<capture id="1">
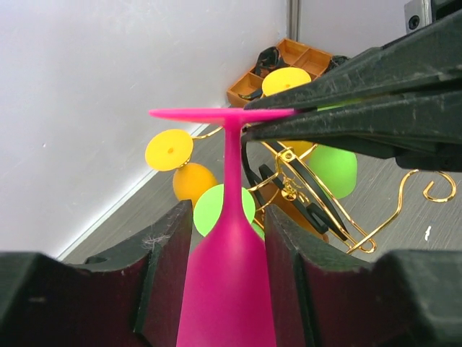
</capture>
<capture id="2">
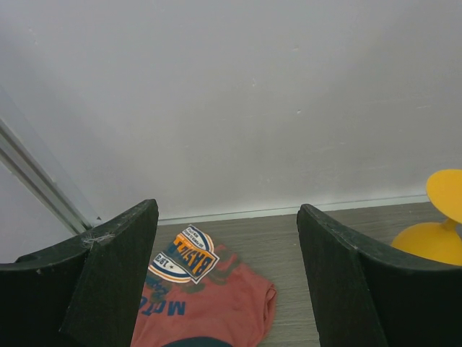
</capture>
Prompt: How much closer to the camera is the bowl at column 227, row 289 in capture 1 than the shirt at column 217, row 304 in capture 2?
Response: 332 millimeters.

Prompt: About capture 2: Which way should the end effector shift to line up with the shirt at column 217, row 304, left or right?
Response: Left.

